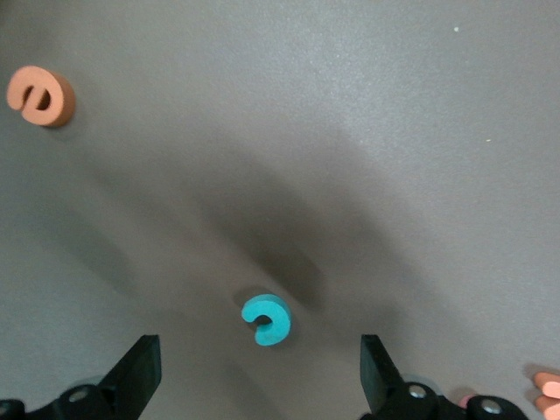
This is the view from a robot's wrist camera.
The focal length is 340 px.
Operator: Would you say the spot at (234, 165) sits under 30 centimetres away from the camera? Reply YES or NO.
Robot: YES
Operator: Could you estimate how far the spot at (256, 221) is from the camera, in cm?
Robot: 16.3 centimetres
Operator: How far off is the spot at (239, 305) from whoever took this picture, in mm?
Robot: 173 millimetres
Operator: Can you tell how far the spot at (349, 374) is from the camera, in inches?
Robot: 7.0 inches
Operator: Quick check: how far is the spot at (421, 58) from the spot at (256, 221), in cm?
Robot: 10.1 centimetres
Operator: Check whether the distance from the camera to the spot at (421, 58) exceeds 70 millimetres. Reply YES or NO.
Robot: YES
